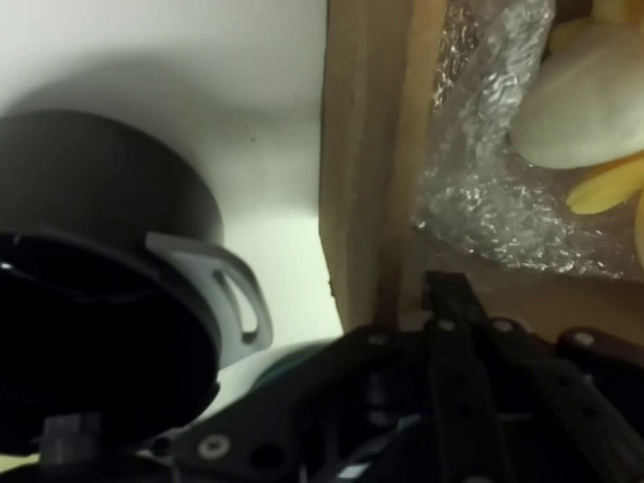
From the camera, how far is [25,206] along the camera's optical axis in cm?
13.2

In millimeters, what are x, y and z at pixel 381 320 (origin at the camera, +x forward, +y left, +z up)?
(127, -15, -20)

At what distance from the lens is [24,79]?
0.633 feet

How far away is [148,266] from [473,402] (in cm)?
9.5

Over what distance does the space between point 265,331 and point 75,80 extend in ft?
0.396

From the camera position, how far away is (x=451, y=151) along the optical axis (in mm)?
210

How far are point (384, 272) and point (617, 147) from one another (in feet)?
0.394

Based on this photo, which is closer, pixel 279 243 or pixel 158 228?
pixel 158 228

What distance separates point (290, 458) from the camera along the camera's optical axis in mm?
87

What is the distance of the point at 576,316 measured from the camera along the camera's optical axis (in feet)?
0.713

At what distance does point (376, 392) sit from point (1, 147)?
0.448 feet

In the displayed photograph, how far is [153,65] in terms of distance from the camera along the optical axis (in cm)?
19.3

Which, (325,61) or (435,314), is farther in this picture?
(325,61)

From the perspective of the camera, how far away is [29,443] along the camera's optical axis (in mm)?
189

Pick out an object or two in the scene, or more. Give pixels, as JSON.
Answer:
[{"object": "large plain brown cardboard box", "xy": [357, 168]}]

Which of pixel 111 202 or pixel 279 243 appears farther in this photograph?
pixel 279 243

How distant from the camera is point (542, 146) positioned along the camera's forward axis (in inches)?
7.58

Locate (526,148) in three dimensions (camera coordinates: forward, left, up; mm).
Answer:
(198, -85, 38)
